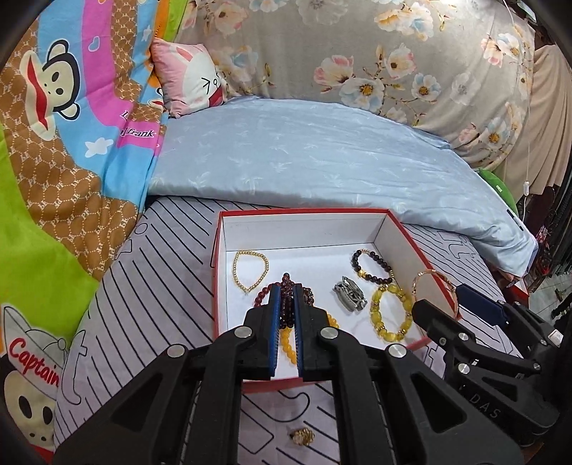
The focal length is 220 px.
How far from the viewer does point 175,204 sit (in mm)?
342

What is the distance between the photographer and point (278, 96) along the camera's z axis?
923mm

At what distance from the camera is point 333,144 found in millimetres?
557

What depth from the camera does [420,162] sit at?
0.603 meters

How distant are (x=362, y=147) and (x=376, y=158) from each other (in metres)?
0.078

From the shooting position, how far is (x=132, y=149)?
0.343 meters

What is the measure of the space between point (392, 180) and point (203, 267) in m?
0.416

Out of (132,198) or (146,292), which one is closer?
(146,292)

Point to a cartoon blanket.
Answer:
(72,143)

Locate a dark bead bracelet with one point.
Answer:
(372, 267)

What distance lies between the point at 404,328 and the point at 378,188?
273 millimetres

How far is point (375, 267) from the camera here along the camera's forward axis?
0.949 ft

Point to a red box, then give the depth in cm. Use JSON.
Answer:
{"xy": [229, 215], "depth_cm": 24.6}

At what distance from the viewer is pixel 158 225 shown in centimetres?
30.0

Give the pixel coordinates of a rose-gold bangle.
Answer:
(434, 274)

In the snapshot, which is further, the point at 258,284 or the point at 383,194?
the point at 383,194

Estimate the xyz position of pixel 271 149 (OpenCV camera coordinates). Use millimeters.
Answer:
(-33, -185, 466)

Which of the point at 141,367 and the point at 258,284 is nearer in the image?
the point at 141,367

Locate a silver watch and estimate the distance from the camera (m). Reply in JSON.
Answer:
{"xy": [350, 294], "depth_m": 0.240}

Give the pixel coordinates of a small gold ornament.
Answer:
[302, 436]

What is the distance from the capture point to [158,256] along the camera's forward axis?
25.6cm

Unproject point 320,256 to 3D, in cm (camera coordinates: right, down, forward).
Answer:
(4.7, 3.2, 29.5)

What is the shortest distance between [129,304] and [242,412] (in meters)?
0.170
